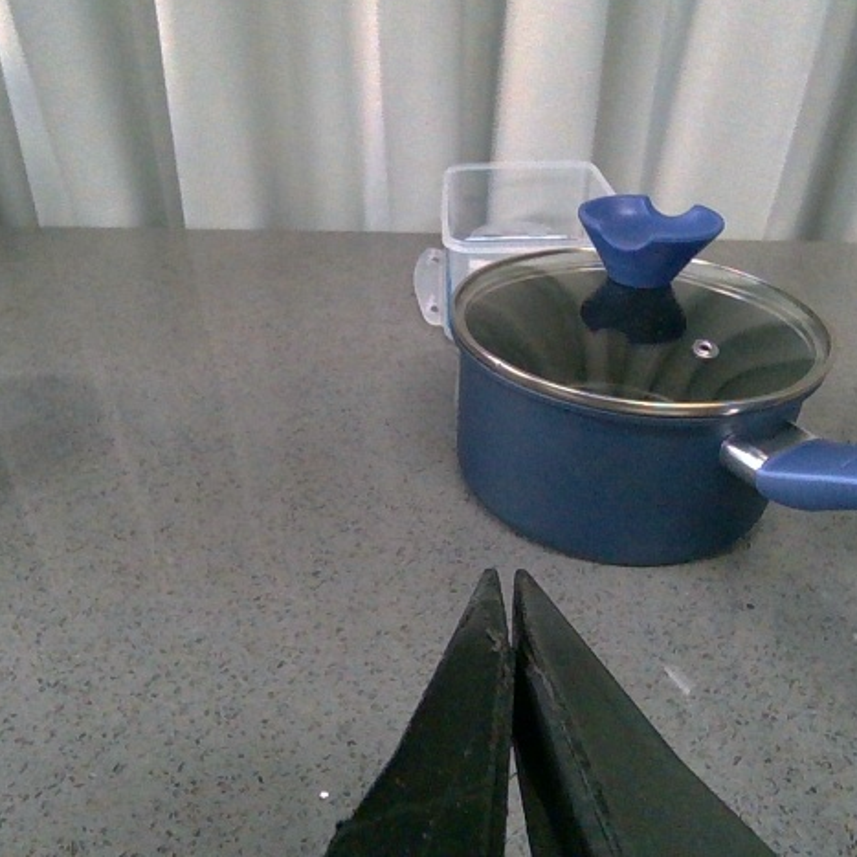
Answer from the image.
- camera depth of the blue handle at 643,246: 299 mm
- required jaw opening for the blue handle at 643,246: 49 mm
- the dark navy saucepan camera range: 282 mm
